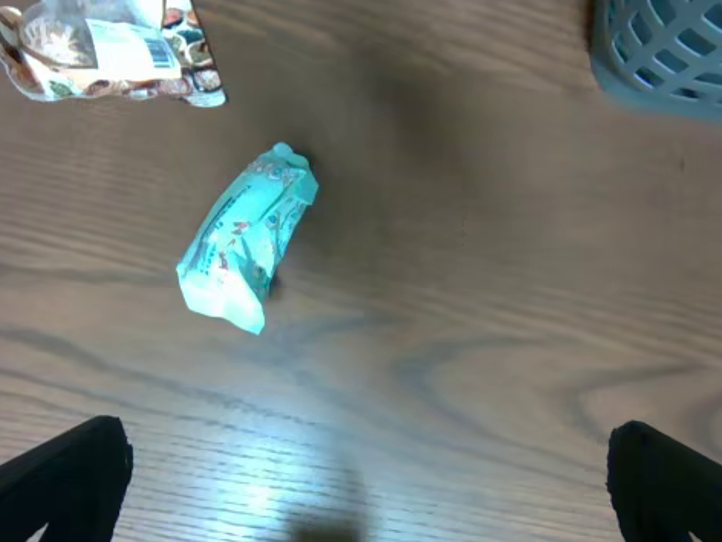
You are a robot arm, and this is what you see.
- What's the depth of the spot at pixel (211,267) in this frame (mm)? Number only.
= 280
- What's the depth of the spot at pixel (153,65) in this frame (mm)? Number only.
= 322
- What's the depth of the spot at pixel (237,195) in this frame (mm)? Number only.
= 293
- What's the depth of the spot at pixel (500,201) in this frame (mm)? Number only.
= 352
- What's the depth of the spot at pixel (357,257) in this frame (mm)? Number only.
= 340
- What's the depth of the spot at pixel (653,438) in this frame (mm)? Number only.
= 81
